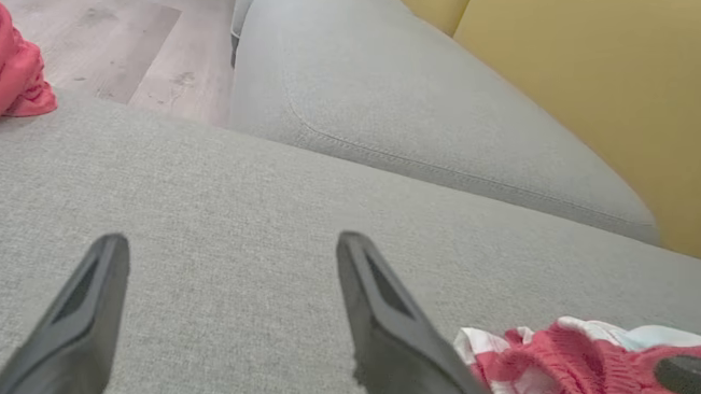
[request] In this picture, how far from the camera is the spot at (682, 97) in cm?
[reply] 90.9 cm
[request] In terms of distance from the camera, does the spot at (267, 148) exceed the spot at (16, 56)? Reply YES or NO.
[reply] YES
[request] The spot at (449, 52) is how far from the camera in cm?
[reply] 119.6 cm
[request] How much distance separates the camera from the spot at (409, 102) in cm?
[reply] 75.3 cm
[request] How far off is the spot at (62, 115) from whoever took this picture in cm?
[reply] 35.7 cm
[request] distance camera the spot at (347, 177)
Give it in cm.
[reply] 44.3 cm
